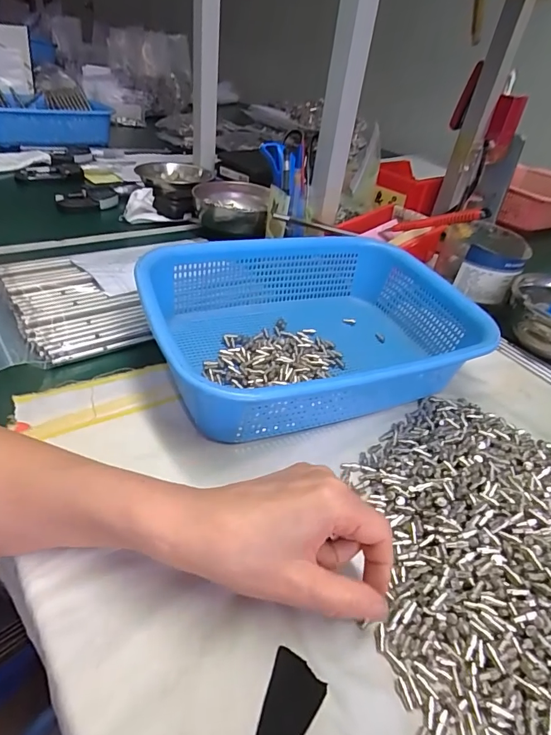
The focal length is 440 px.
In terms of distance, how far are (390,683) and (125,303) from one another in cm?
36.7

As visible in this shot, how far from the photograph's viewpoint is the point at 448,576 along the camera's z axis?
0.818 ft

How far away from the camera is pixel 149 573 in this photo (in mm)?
244

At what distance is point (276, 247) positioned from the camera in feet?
1.44

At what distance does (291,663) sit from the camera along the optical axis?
0.22 m

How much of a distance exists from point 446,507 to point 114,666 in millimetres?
210

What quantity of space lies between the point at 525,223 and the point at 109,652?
0.90 meters

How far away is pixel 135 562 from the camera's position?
247 mm

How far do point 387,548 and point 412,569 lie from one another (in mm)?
50

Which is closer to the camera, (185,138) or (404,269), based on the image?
(404,269)

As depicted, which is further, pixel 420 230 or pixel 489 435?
pixel 420 230

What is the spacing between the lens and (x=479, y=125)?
670 mm

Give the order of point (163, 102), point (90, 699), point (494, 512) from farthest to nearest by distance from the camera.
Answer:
point (163, 102)
point (494, 512)
point (90, 699)

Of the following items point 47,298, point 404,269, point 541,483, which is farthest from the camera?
point 404,269

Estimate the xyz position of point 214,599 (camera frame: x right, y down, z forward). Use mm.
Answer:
(-33, 125, 236)

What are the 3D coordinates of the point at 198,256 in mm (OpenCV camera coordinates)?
(-72, -104, 409)

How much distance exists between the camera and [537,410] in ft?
1.32

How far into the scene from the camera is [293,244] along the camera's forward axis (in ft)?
1.47

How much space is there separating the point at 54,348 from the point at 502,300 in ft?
1.57

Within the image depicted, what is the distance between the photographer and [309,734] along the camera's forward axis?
7.73 inches

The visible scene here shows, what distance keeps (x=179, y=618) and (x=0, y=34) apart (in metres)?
1.73

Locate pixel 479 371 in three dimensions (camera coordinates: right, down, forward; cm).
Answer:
(20.4, 0.4, 43.9)

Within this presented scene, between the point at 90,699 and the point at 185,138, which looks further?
the point at 185,138
